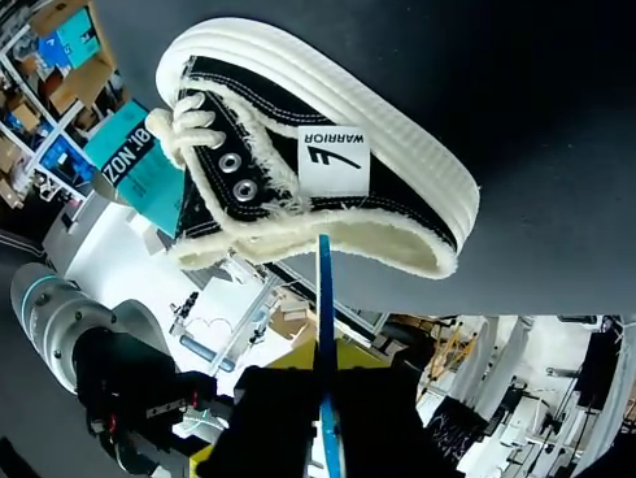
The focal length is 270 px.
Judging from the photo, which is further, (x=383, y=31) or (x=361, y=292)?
(x=361, y=292)

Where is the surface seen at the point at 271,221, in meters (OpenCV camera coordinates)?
(-0.020, -0.008, 0.117)

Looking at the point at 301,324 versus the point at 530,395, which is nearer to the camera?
the point at 301,324

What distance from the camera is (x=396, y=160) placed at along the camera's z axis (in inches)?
5.07

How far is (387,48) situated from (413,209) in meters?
0.082

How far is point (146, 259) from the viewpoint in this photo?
10.108ft

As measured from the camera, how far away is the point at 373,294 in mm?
478

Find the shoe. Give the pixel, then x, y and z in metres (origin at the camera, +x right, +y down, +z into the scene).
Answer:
(317, 183), at (0.000, -0.026, 0.125)

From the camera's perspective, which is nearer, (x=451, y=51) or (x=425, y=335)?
(x=451, y=51)

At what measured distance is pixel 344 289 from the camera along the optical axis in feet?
1.926

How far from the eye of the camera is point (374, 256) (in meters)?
0.185

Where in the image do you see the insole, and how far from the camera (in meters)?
(323, 294), 0.107 meters

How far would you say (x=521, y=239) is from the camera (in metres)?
0.144

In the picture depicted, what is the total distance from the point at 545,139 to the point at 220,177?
156 mm

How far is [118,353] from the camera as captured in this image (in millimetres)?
147

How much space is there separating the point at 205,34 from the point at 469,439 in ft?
6.859

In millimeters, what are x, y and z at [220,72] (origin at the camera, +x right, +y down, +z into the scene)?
(-57, -96, 129)

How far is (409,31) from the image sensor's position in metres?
0.089

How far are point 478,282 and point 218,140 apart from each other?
24.0 centimetres
